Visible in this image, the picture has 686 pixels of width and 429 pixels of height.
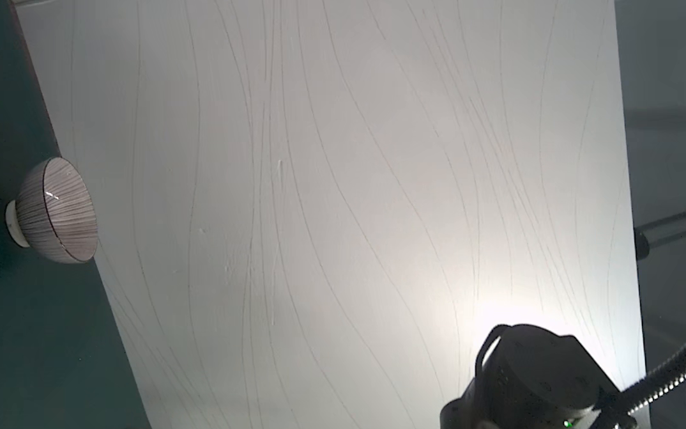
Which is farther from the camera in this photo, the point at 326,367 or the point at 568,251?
the point at 568,251

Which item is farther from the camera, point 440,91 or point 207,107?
point 440,91

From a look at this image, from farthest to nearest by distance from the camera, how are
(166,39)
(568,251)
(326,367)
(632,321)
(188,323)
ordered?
(632,321) → (568,251) → (326,367) → (188,323) → (166,39)

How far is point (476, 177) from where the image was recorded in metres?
0.775

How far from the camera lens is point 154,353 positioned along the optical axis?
2.294ft

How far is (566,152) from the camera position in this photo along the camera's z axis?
2.639 feet

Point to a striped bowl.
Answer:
(58, 211)

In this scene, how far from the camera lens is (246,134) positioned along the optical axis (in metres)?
0.674

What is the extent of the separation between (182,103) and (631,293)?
0.889 m

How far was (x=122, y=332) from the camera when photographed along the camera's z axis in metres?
0.682

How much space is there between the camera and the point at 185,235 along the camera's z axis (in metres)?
0.678

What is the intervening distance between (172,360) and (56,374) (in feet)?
0.917

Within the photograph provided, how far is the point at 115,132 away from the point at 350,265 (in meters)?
0.431

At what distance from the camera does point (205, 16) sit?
2.072 ft

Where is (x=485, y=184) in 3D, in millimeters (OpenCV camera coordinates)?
(245, -51, 781)

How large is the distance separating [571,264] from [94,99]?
86.7 centimetres

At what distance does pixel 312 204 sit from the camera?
71.8 cm

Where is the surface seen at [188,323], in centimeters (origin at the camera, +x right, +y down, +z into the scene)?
(-26.2, 17.1, 70.5)
